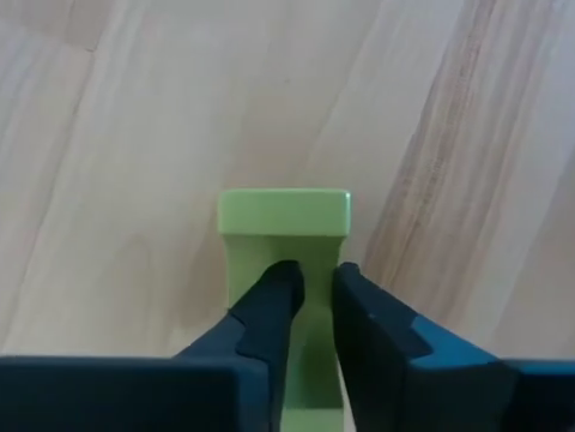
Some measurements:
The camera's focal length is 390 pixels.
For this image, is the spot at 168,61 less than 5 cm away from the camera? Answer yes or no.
No
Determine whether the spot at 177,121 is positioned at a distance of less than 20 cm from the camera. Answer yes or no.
Yes
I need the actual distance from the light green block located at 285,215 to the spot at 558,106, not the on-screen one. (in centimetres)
8
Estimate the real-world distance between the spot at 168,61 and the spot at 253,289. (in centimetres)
6
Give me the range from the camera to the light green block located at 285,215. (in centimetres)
9
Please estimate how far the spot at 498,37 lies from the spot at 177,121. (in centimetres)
8
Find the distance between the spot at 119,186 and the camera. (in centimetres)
10
